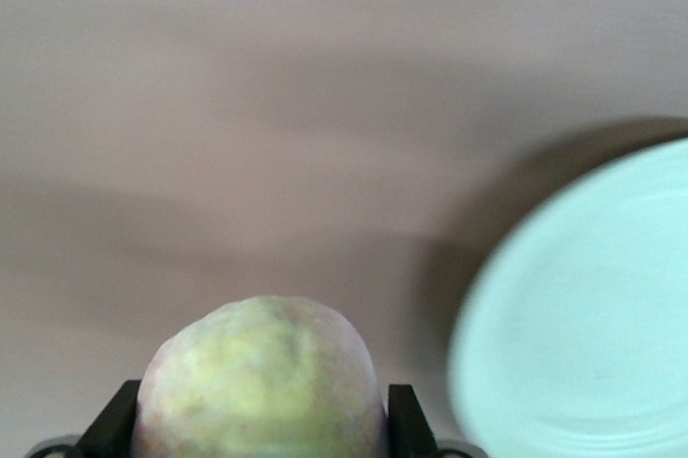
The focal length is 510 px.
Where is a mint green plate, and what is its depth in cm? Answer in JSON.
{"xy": [588, 353], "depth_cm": 28.0}
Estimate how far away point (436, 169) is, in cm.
24.1
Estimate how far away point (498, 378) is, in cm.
28.0
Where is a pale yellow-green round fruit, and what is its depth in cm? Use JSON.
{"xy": [260, 427], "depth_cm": 11.5}
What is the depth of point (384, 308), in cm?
27.0
